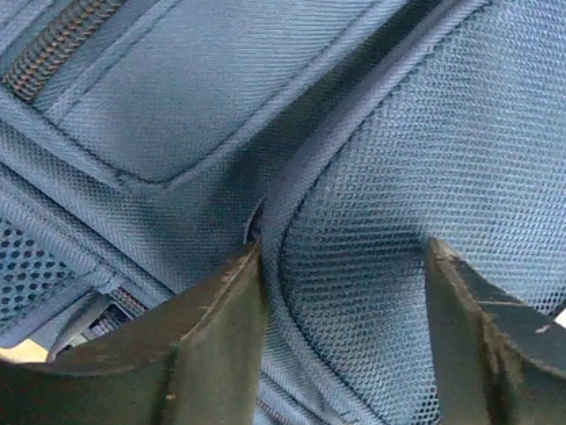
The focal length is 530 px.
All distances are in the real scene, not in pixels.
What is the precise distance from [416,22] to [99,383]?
4.60 inches

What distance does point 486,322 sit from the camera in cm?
8.4

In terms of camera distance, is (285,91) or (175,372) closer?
(175,372)

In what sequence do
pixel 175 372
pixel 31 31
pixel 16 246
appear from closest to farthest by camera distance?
pixel 175 372
pixel 31 31
pixel 16 246

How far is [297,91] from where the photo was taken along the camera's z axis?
13.0cm

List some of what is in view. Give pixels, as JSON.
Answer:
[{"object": "padded mesh strap", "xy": [512, 131]}]

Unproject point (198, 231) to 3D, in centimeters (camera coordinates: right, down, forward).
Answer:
(-2.1, 0.5, 14.1)

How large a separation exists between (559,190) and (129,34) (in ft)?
0.41

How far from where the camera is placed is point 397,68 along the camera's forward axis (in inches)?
4.84

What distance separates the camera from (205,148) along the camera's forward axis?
0.428 feet

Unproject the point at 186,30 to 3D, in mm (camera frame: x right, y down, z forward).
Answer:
(-21, -40, 118)

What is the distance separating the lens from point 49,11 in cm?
11.2

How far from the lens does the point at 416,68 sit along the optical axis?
0.12 meters

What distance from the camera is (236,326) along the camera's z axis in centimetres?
10.5

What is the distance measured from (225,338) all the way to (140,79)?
61 mm

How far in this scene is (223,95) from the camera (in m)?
0.13
